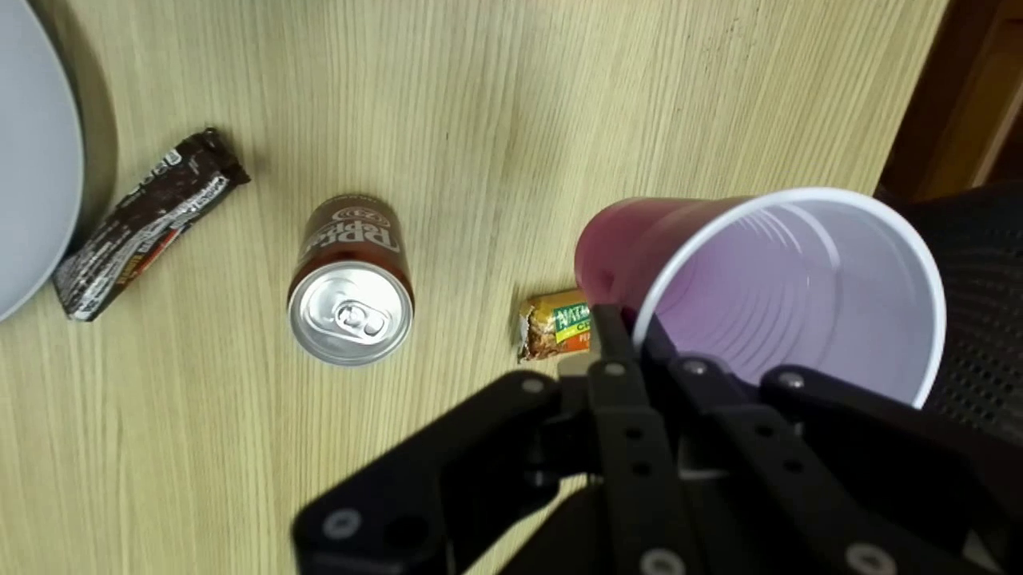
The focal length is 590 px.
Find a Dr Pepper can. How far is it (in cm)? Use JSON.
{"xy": [352, 279], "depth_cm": 26.1}
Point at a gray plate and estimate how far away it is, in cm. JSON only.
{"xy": [33, 160], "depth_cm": 30.1}
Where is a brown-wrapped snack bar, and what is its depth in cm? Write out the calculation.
Pixel: (152, 228)
Edges: (59, 300), (230, 147)
Span in pixels = √((230 − 59)² + (300 − 147)²) = 229 px
Real span ≈ 12.5 cm
Depth = focal length × real span ÷ span in pixels = 590 × 12.5 ÷ 229 = 32.2 cm
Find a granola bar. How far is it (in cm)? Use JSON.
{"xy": [555, 323], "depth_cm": 39.5}
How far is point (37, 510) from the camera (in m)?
0.39
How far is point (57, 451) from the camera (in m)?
0.38
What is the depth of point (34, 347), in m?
0.35
